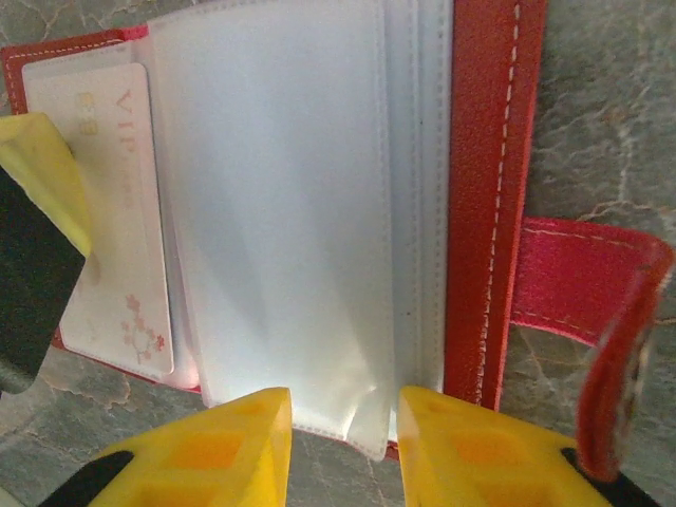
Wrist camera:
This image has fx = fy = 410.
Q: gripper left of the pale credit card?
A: No.
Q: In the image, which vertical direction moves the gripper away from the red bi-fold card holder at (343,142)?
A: down
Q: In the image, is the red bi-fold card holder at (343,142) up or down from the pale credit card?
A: up
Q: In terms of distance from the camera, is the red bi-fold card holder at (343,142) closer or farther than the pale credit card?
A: closer
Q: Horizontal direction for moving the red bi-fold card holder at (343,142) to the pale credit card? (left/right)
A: left
